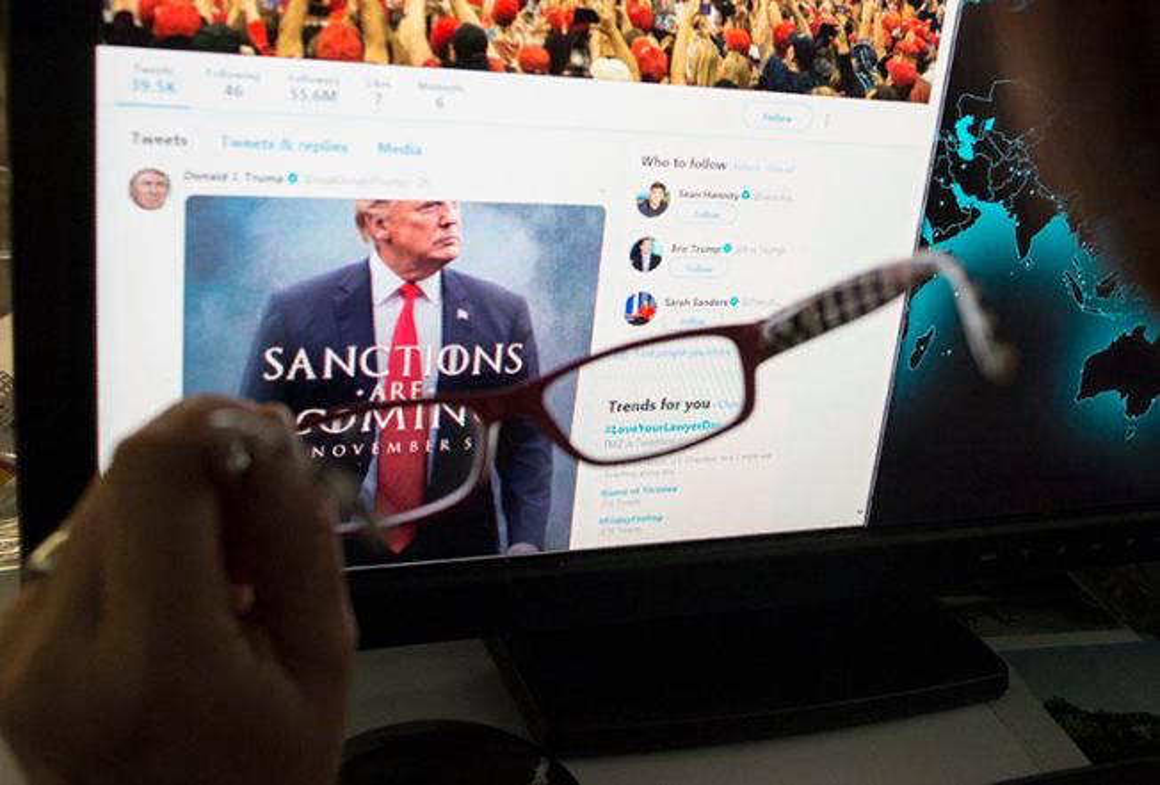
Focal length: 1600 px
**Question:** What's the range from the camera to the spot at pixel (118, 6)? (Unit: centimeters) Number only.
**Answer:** 31.5

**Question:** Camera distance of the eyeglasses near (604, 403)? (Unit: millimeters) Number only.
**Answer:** 374

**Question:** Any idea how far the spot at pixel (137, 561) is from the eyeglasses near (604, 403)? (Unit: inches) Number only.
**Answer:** 5.8

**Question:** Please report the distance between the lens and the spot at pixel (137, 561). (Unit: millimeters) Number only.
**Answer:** 250

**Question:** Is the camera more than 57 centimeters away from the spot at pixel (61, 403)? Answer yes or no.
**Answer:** No.

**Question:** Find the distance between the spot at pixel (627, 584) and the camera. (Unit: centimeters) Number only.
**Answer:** 39.6

